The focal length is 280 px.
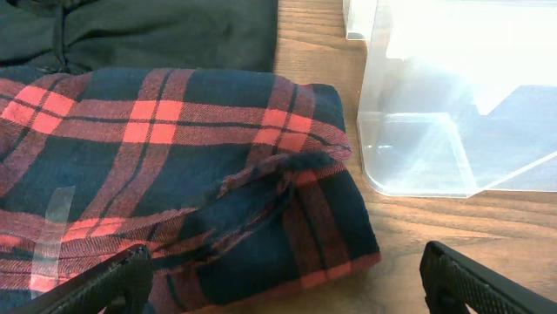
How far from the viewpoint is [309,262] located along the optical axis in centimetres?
15.7

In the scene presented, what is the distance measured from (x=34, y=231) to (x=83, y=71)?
12.2cm

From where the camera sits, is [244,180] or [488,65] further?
[244,180]

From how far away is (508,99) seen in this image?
0.334 feet

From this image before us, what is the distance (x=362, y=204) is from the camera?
16.4 cm

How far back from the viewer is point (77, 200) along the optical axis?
155 mm

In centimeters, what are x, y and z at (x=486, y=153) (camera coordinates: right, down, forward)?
(10.3, -0.2, 14.0)

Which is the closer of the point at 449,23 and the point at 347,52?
the point at 449,23

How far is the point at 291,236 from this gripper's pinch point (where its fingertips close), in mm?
64

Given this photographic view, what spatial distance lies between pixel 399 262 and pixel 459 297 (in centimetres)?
11.4

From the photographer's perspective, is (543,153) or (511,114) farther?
(543,153)

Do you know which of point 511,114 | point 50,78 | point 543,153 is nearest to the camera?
point 511,114

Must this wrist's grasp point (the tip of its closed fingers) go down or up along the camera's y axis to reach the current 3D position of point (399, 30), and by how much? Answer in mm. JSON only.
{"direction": "up", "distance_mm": 76}

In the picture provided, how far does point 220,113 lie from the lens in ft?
0.568

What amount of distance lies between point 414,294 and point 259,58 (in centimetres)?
21.6

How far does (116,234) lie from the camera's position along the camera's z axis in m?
0.143

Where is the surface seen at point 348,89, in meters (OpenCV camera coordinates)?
(0.062, -0.062, 0.257)

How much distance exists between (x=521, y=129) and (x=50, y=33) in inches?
12.29

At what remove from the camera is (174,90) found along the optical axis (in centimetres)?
17.7

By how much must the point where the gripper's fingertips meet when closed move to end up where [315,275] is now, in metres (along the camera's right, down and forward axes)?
(0.021, 0.032, 0.063)

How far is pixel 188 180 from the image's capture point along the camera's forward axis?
15.7 centimetres

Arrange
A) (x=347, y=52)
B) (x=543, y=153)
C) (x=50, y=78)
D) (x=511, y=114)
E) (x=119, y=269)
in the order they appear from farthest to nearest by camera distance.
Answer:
(x=347, y=52) → (x=50, y=78) → (x=543, y=153) → (x=511, y=114) → (x=119, y=269)

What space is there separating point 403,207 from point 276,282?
10.5 centimetres

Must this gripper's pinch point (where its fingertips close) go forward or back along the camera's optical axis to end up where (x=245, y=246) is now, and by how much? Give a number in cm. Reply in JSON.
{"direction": "forward", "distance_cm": 6.0}

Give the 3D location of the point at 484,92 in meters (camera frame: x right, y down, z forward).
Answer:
(0.071, -0.023, 0.098)

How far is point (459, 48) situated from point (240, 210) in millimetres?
120

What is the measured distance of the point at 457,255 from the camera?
3.08 inches
